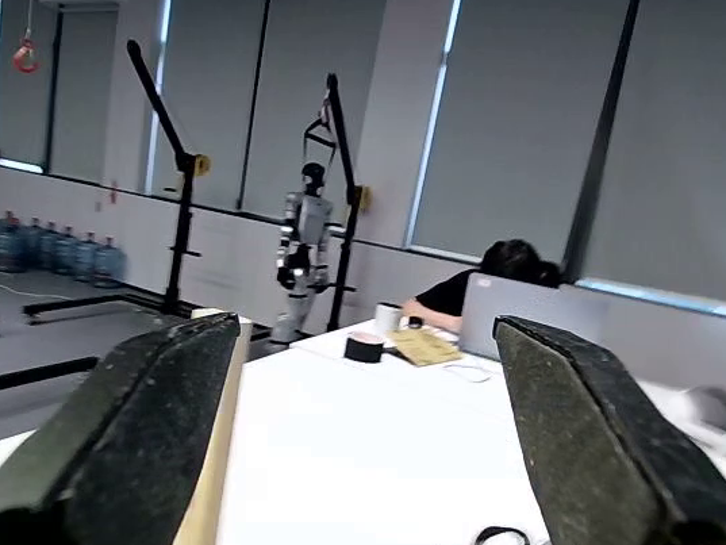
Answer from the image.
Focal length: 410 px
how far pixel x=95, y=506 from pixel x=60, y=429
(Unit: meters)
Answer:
0.011 metres.
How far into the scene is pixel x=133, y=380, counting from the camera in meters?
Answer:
0.062 metres.
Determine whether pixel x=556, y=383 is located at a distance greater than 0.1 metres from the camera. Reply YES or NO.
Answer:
NO.
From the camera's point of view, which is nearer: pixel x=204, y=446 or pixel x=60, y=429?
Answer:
Pixel x=60, y=429.
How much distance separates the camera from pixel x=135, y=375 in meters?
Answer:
0.064 metres.
